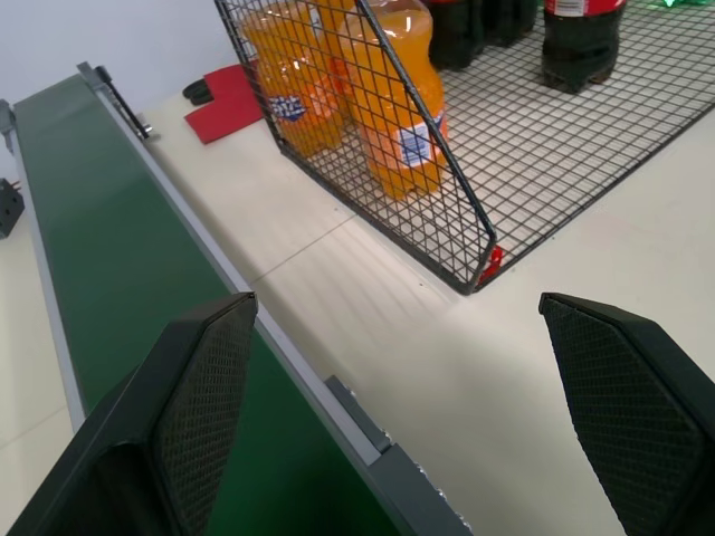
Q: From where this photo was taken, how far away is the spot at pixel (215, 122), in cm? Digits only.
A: 49.1
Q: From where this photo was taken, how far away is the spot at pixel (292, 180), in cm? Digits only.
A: 39.6
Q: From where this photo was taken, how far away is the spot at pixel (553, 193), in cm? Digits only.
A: 30.9
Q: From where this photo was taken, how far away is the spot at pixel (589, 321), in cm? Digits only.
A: 8.5
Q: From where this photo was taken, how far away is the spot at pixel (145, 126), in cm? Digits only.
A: 52.5
